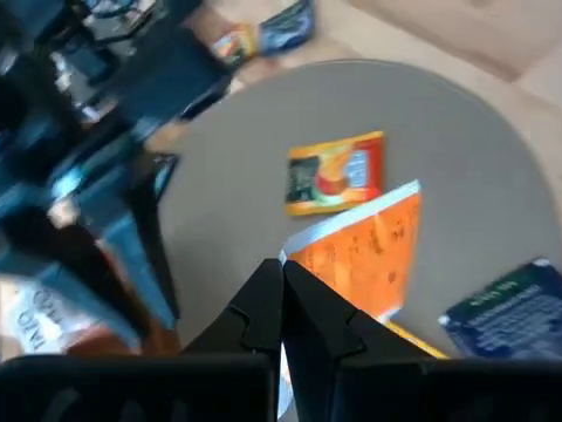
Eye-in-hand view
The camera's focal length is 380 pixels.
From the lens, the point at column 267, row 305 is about 3.0 inches away.
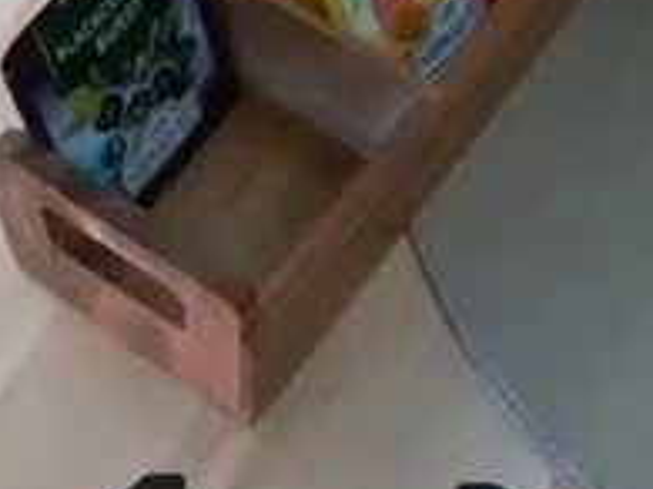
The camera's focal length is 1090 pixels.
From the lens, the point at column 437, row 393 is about 11.2 inches away.
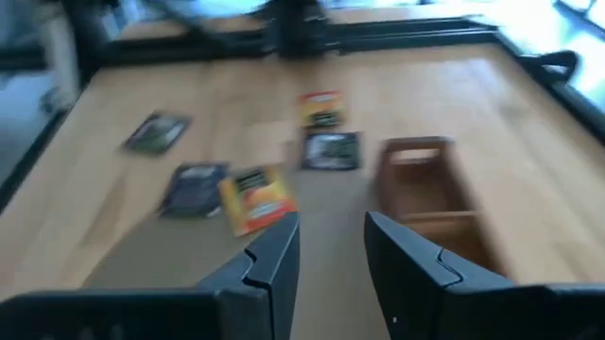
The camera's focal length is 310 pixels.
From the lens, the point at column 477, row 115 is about 17.0 inches away.
